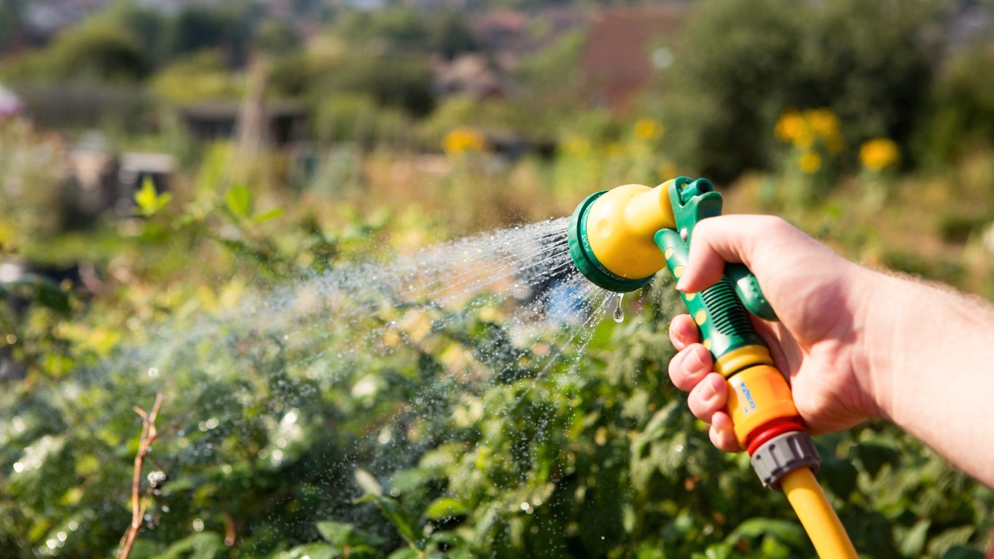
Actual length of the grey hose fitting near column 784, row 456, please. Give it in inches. 1.6 in.
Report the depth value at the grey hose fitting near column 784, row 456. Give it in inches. 32.4 in.
